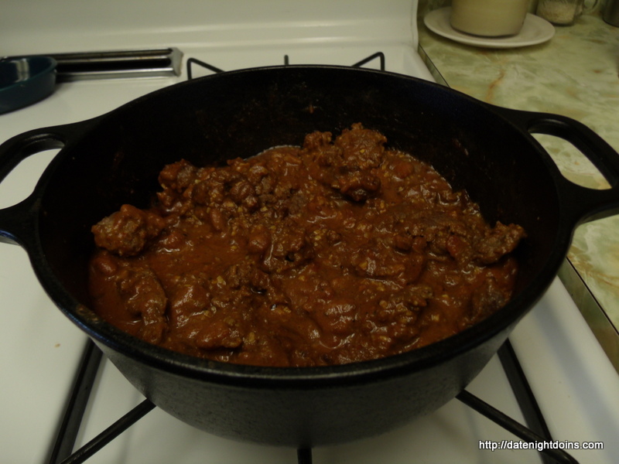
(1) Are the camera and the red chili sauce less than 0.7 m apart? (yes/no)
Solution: Yes.
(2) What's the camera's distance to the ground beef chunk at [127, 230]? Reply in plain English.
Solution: In this image, the depth of the ground beef chunk at [127, 230] is roughly 0.298 m.
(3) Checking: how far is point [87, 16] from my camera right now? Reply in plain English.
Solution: Point [87, 16] lies at roughly 0.438 m from the camera.
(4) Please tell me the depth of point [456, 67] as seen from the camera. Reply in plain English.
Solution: From the lens, point [456, 67] is about 0.448 m away.
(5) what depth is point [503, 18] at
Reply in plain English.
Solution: The picture puts point [503, 18] at a depth of 0.444 m.
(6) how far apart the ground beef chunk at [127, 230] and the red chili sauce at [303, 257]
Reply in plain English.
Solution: The segment joining the ground beef chunk at [127, 230] and the red chili sauce at [303, 257] has a length of 0.088 m.
